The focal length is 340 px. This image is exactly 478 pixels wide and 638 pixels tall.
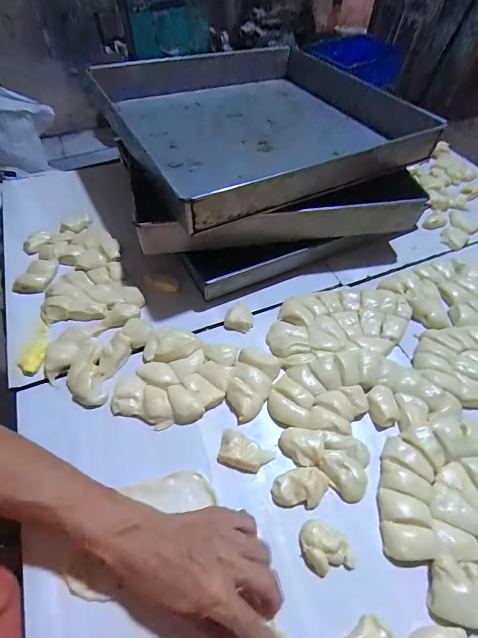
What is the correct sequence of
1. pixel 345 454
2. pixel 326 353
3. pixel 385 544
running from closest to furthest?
pixel 385 544 → pixel 345 454 → pixel 326 353

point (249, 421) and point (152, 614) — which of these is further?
point (249, 421)

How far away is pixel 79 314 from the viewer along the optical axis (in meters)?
0.492

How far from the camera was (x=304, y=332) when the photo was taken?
479 millimetres

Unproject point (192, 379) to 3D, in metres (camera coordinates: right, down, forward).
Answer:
(-0.059, 0.076, 0.428)

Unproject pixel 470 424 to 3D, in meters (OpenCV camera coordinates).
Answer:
(0.271, 0.124, 0.399)

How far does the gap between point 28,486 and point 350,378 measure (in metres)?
0.350

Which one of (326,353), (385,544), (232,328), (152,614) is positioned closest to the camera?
(152,614)

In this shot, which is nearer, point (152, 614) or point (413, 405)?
point (152, 614)

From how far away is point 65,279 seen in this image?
52.5 cm

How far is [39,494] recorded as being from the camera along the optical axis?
28.7 centimetres

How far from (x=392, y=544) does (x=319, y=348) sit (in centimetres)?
22.4

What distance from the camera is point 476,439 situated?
38.6 cm

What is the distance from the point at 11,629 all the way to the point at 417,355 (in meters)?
0.522

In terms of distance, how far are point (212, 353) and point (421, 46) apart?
0.742 metres

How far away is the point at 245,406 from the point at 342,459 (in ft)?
0.399

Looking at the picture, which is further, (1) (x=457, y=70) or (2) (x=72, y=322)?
(1) (x=457, y=70)

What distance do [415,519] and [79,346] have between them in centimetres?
43.7

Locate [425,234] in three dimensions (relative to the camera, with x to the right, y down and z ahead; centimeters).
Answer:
(34.8, -15.7, 63.3)

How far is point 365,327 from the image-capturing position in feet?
1.612

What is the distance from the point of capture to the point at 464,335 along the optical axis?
471 mm

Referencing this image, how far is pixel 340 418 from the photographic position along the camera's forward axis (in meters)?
0.401

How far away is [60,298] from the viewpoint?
50.1 cm
